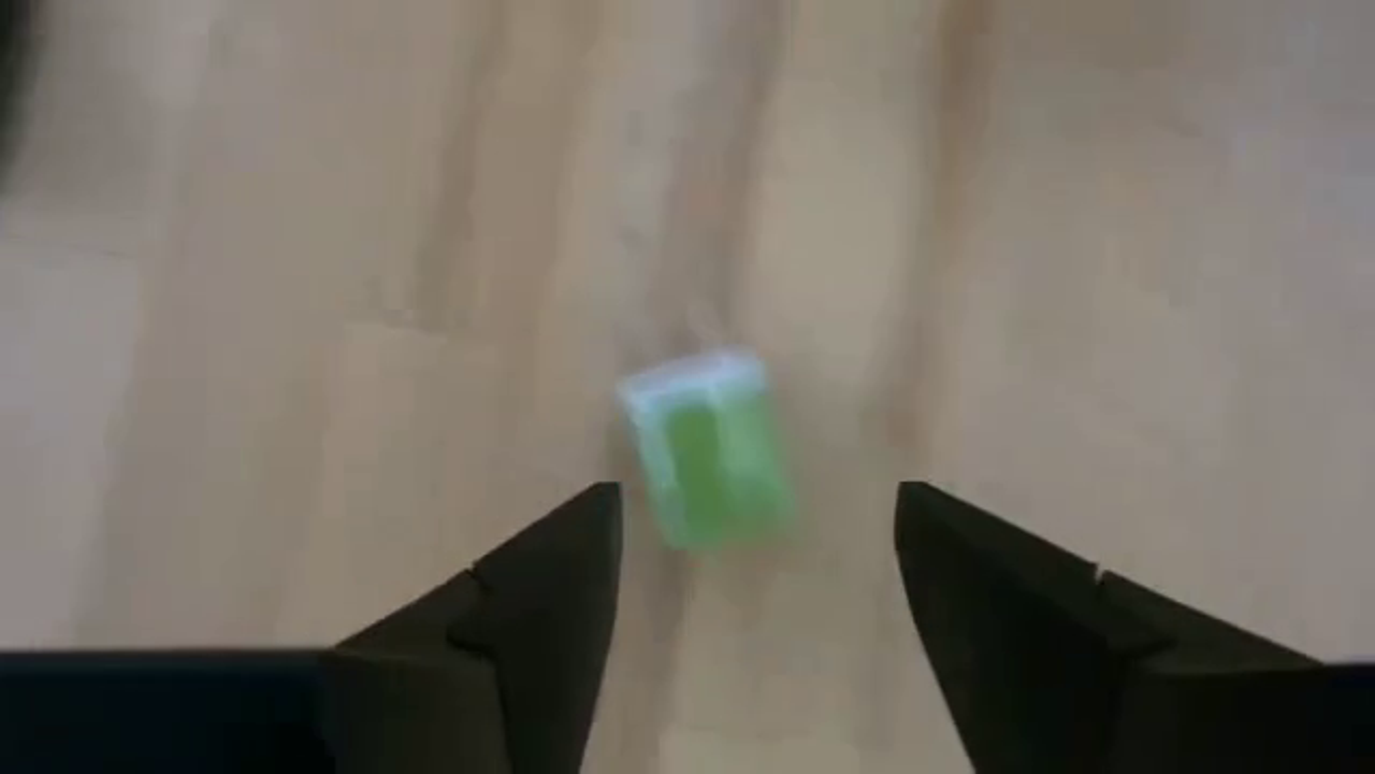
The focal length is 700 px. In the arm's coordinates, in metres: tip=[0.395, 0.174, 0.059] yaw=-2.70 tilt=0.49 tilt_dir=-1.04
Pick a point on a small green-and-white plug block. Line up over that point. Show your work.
Small green-and-white plug block: at (705, 448)
Where the gripper would land: (750, 504)
Error right in the image: about -0.009 m
Error up in the image: about 0.011 m
Image right, in the arm's axes = (cos(yaw), sin(yaw)) = (cos(-2.70), sin(-2.70)) = (-0.904, -0.427)
Image up, in the arm's axes = (-sin(yaw), cos(yaw)) = (0.427, -0.904)
Move = error right * image right + error up * image up = -0.009 * (-0.904, -0.427) + 0.011 * (0.427, -0.904) = (0.013, -0.006) m
New position = tip + move = (0.395, 0.174) + (0.013, -0.006) = (0.408, 0.168) m
Length of the move = sqrt(0.013^2 + (-0.006)^2) = 0.014 m
Lined up to begin with (within 0.02 m)? 0.014 < 0.02, so yes
